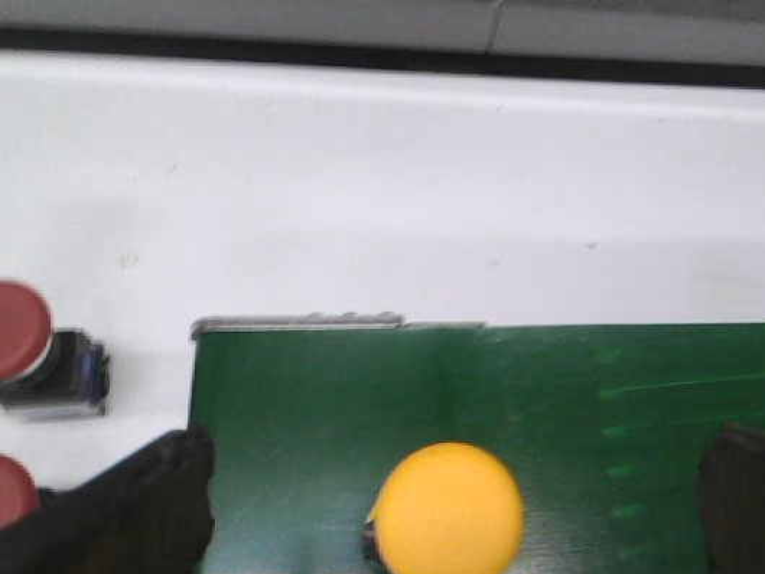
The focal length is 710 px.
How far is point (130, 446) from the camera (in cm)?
30.7
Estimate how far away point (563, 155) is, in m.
0.39
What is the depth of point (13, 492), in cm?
23.0
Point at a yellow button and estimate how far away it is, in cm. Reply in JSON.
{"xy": [448, 512], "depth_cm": 19.8}
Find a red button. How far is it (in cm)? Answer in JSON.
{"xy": [23, 310], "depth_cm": 25.0}
